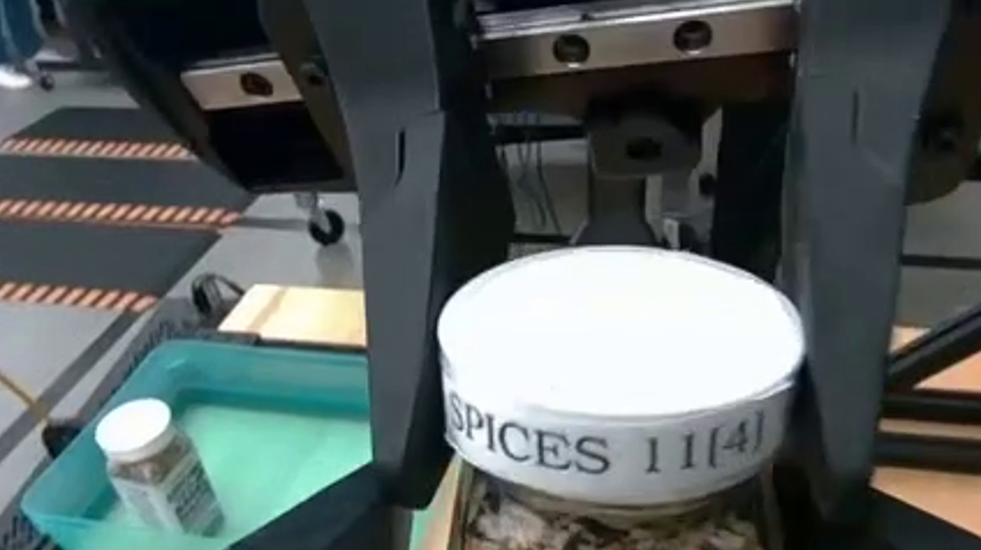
Prompt: For a vector drawn from the jar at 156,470 to the white round cap at 623,347 in image coordinates, does its horizontal component point left or right? Answer in JSON.
Response: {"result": "right"}

Prompt: If a depth image from this camera shows near things brighter, would the jar appear darker than the white round cap at 623,347? Answer in JSON.
Response: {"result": "yes"}

Prompt: Annotating this image, I draw a line starting at the jar and ending at the gripper. Does it head left or right? Answer in JSON.
Response: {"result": "right"}

Prompt: If the jar and the white round cap at 623,347 were towed in a line straight toward the camera, would the white round cap at 623,347 be in front? Answer in JSON.
Response: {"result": "yes"}

